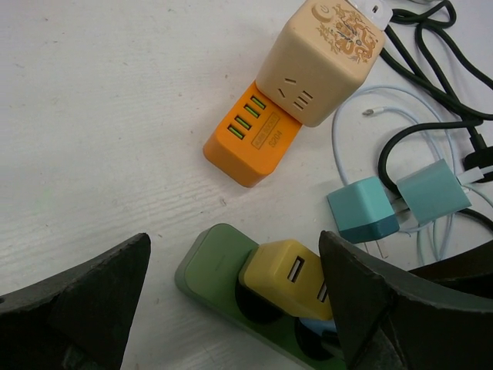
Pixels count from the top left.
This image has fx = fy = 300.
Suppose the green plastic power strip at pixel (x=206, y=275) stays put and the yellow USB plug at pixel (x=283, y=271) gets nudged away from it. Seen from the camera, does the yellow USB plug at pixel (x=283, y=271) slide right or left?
right
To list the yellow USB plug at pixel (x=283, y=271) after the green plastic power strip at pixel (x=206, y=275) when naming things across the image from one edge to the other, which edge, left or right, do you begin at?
left
